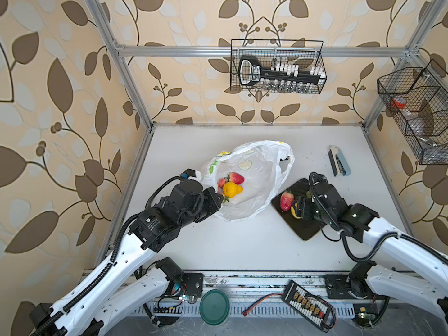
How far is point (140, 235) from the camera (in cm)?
47.2
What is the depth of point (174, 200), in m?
0.517
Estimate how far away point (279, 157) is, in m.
0.753
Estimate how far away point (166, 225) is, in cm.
48.8
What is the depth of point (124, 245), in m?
0.463
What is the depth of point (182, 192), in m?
0.506
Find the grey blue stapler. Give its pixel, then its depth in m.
(337, 160), 1.044 m
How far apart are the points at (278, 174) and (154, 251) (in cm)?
42.2
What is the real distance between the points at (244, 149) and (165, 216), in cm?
33.0
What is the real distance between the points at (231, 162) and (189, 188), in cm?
39.8
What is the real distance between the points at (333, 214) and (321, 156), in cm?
53.0
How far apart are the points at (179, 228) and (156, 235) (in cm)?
5.6
